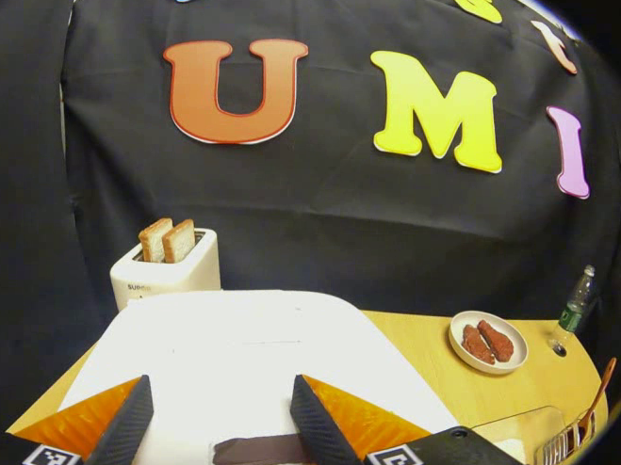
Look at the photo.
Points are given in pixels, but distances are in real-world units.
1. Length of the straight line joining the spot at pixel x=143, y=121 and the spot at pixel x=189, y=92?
11.8 cm
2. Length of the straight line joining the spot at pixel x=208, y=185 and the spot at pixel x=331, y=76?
36.0 cm
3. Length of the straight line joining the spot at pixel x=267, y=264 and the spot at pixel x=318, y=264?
10.7 cm
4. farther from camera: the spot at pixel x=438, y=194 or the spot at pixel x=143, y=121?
the spot at pixel x=438, y=194
